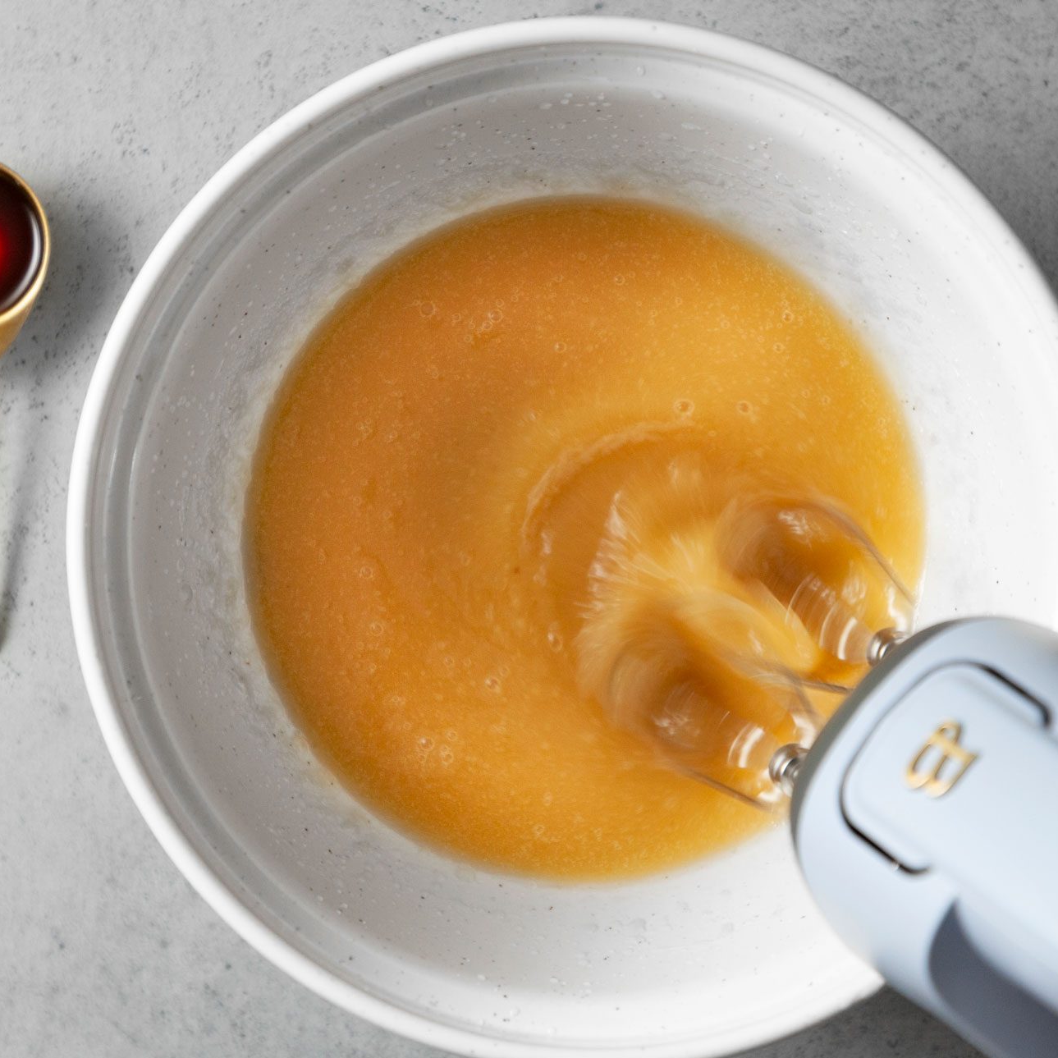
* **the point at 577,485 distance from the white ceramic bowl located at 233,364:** 10.1 cm.
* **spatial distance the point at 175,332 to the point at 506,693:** 13.3 cm.
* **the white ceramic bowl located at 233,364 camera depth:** 42.5 cm.
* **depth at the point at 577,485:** 46.7 cm.
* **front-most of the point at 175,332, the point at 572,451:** The point at 175,332.
